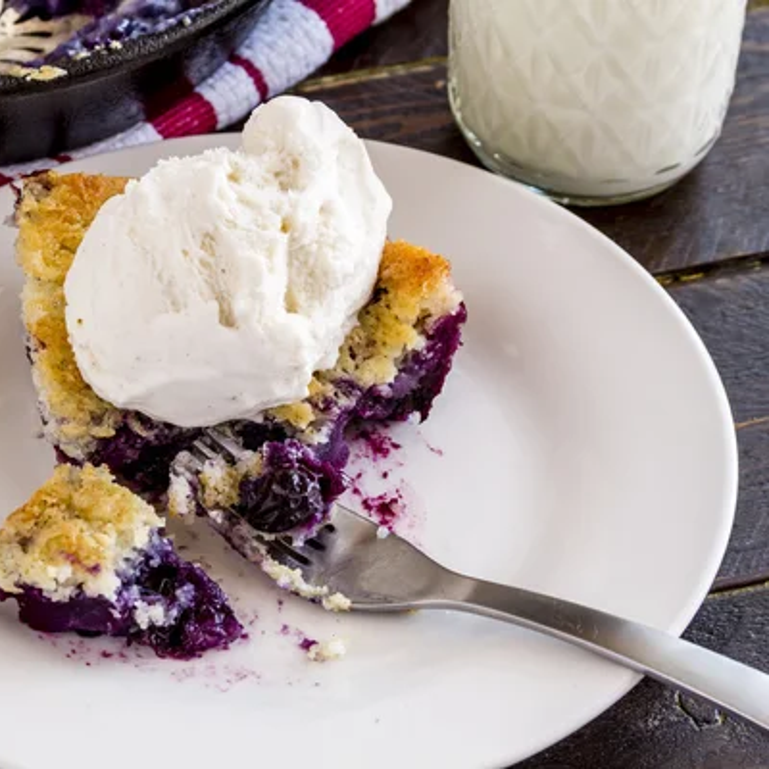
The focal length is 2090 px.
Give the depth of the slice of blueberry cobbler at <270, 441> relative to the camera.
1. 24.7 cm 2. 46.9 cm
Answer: 2
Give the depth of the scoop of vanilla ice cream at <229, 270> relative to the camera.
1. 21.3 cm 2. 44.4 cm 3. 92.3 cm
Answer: 2
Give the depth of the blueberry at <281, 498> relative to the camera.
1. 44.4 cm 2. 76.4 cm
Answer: 1
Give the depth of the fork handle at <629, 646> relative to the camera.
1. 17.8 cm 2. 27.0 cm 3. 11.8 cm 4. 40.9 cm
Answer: 4
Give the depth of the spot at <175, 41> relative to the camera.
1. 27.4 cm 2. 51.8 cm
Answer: 2
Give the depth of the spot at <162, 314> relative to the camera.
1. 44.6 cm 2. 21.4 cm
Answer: 1
